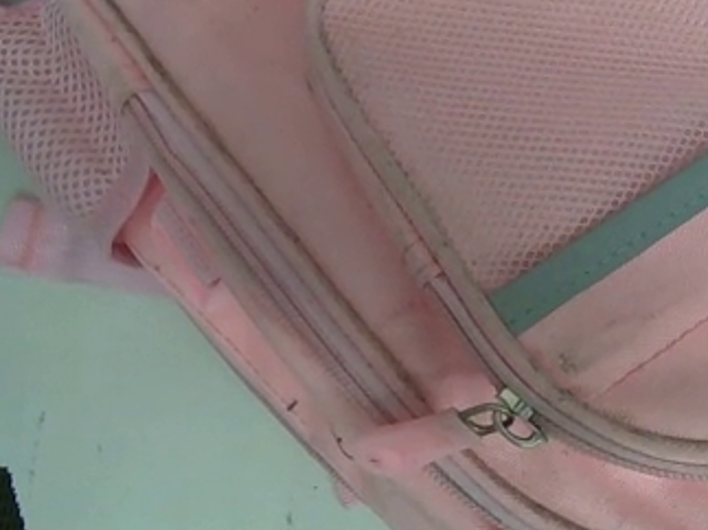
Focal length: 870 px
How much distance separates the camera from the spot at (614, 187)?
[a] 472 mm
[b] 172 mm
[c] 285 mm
[b]
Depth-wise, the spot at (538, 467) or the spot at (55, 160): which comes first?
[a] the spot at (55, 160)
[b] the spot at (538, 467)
[b]
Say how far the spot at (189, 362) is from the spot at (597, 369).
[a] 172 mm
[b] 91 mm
[a]
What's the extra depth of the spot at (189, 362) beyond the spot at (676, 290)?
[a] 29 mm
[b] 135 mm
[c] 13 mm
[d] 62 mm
[b]
